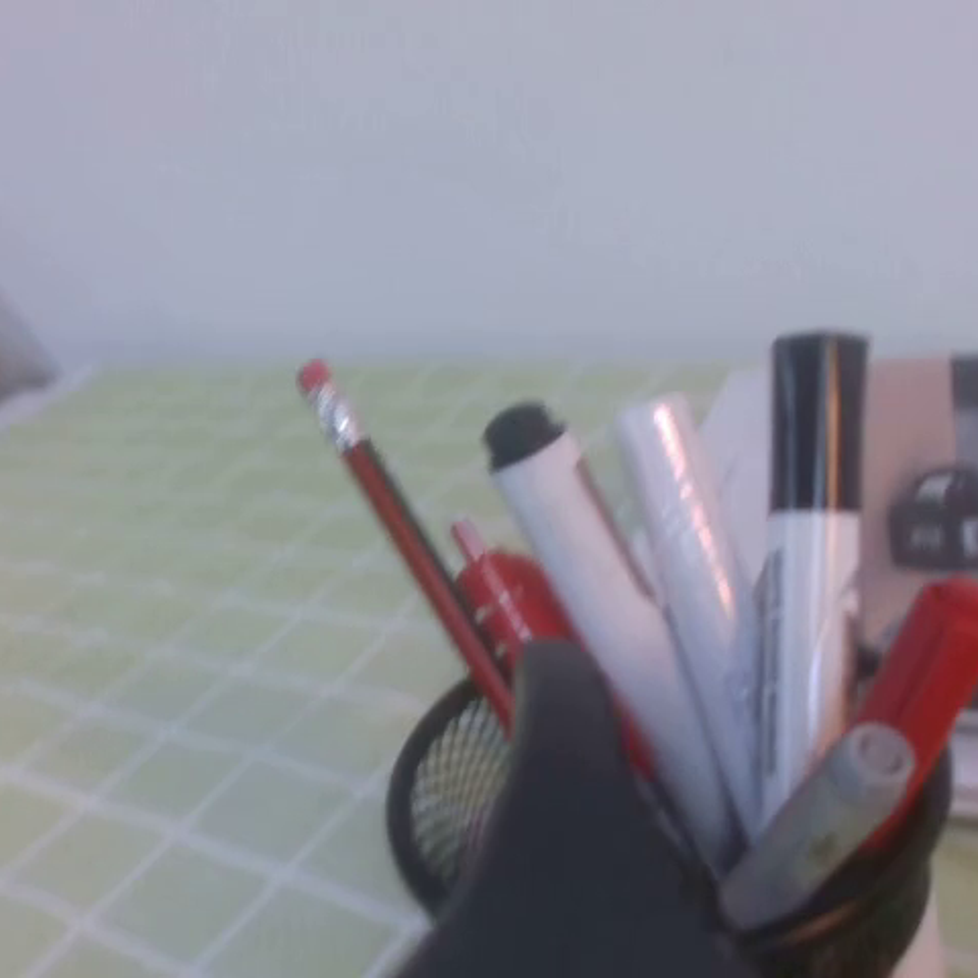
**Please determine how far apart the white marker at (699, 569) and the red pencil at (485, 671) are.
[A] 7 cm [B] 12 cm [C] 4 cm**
C

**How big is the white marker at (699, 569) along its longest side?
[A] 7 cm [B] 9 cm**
A

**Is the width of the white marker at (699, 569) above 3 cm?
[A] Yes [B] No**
B

